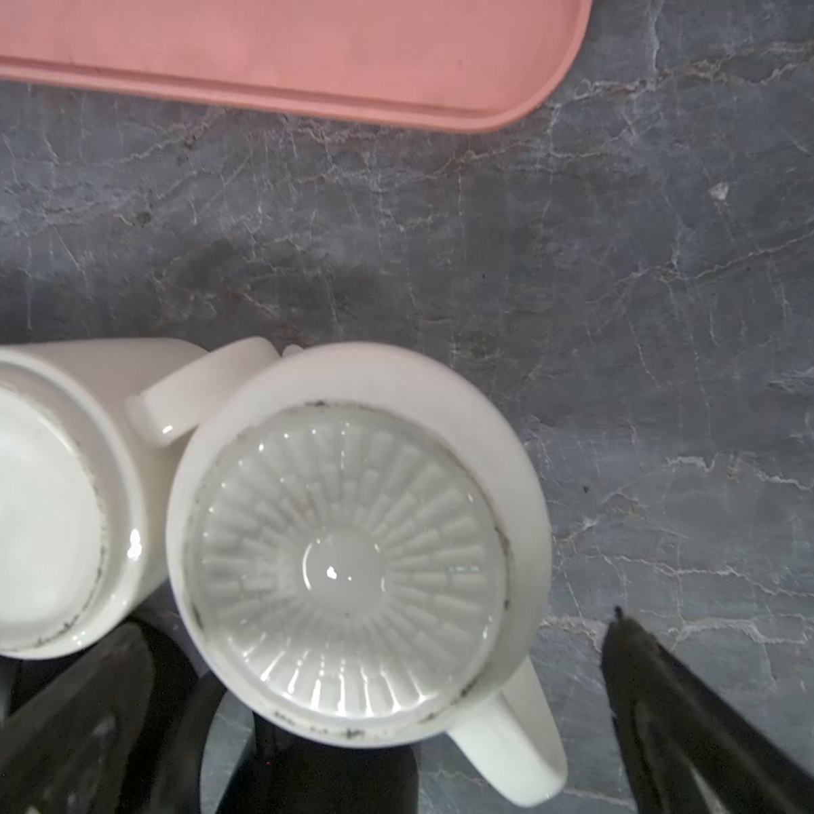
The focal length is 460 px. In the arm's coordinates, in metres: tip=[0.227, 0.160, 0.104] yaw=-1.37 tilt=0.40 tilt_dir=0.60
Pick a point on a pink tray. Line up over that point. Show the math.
Pink tray: pixel (414, 63)
Going straight down, the gripper lands at: (370, 653)
Error right in the picture ≈ 0.002 m
Error up in the picture ≈ 0.153 m
Picture right, in the arm's axes = (cos(yaw), sin(yaw)) = (cos(-1.37), sin(-1.37)) = (0.199, -0.980)
Picture up, in the arm's axes = (-sin(yaw), cos(yaw)) = (0.980, 0.199)
Move = error right × picture right + error up × picture up = 0.002 × (0.199, -0.980) + 0.153 × (0.980, 0.199) = (0.150, 0.028) m
New position = tip + move = (0.227, 0.160) + (0.150, 0.028) = (0.377, 0.188) m
Length of the move = √(0.150² + 0.028²) = 0.153 m
Lined up to begin with (within 0.02 m)? 0.153 ≥ 0.02, so no
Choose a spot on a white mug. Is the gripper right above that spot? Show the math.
White mug: pixel (359, 532)
Going straight down, the gripper lands at: (370, 653)
Error right in the picture ≈ -0.001 m
Error up in the picture ≈ 0.026 m
Picture right, in the arm's axes = (cos(yaw), sin(yaw)) = (cos(-1.37), sin(-1.37)) = (0.199, -0.980)
Picture up, in the arm's axes = (-sin(yaw), cos(yaw)) = (0.980, 0.199)
Move = error right × picture right + error up × picture up = -0.001 × (0.199, -0.980) + 0.026 × (0.980, 0.199) = (0.025, 0.006) m
New position = tip + move = (0.227, 0.160) + (0.025, 0.006) = (0.252, 0.166) m
Length of the move = √(0.025² + 0.006²) = 0.026 m
Lined up (within 0.02 m)? 0.026 ≥ 0.02, so no
